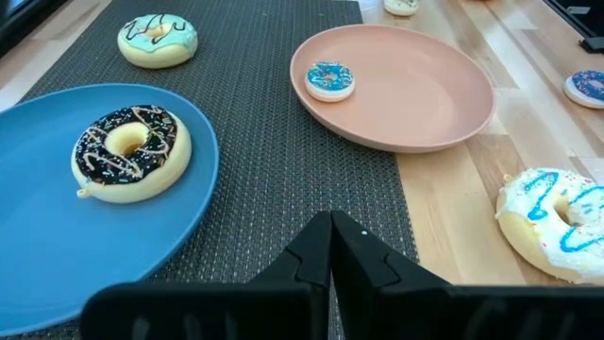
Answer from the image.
How far away from the viewer does point <334, 228> sit, in mm?
~90 millimetres
What distance separates point <74, 56> from the camera, in mm?
~322 millimetres
how far between point <103, 68> and point <334, 228>
[mm]
~332 millimetres
